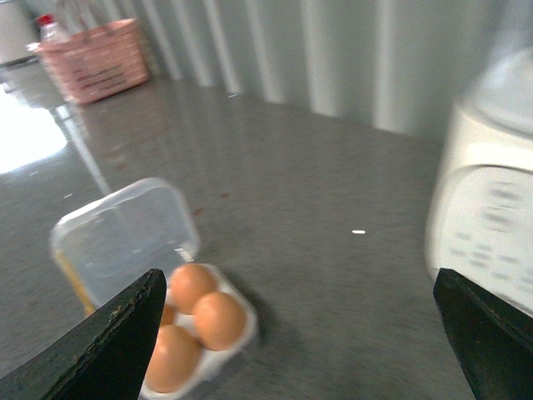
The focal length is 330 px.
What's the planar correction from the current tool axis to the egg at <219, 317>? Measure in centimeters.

Left by 4 centimeters, down by 13 centimeters.

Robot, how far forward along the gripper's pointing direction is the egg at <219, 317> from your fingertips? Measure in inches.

4 inches.

